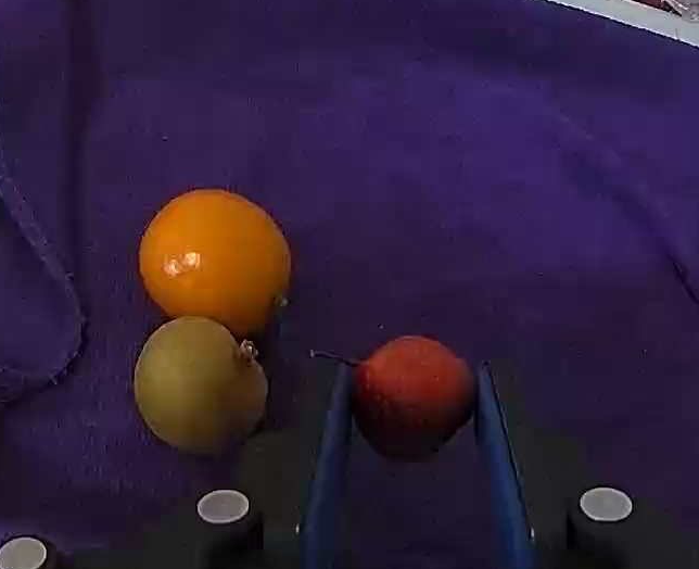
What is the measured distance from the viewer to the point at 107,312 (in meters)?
0.152

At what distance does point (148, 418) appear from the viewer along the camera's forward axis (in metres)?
0.128

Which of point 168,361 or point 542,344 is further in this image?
point 542,344

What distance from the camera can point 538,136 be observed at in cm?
23.0

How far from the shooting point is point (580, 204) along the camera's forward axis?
0.215 metres

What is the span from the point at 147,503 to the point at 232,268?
2.08 inches

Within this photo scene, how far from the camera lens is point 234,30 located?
0.707 feet

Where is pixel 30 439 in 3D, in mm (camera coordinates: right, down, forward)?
(-69, 35, 130)

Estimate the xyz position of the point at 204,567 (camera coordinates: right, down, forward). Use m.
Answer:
(-0.017, 0.032, 0.070)

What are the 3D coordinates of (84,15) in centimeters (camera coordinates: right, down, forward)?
(-8.8, -8.4, 19.2)

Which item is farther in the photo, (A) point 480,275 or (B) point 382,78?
(B) point 382,78

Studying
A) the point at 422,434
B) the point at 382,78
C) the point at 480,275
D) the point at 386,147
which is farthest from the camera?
the point at 382,78

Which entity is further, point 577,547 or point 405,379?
point 405,379

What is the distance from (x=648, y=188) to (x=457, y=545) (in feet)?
0.497

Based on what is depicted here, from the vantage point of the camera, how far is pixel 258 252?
14.4cm

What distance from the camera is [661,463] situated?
0.164 m

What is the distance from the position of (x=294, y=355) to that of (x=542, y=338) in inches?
2.74

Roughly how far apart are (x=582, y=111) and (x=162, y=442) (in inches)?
7.80

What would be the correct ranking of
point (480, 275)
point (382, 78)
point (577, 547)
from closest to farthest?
point (577, 547) → point (480, 275) → point (382, 78)

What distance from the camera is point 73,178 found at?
0.169m

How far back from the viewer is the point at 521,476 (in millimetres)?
84

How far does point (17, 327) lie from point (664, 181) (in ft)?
0.725
